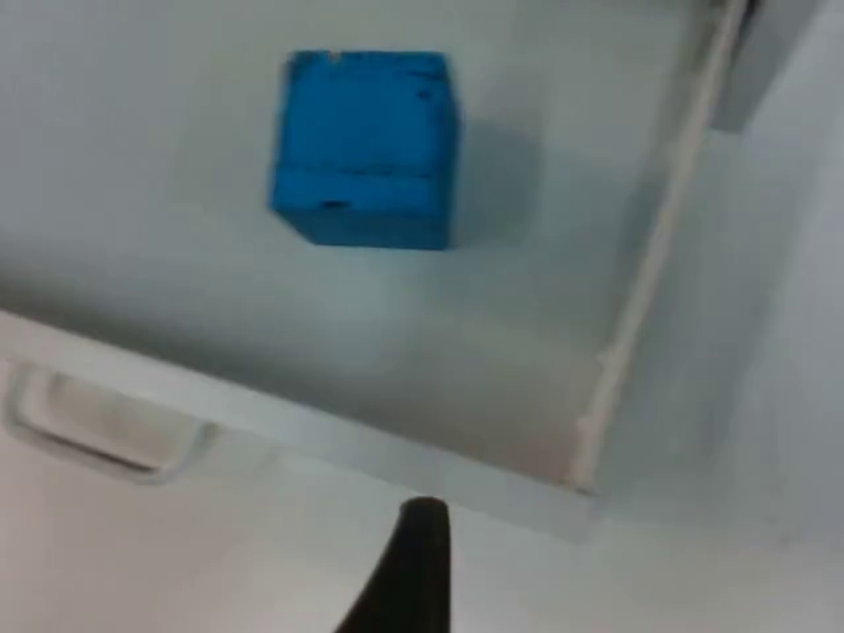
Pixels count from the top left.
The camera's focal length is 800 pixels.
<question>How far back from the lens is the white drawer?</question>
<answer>approx. 30.6 cm</answer>
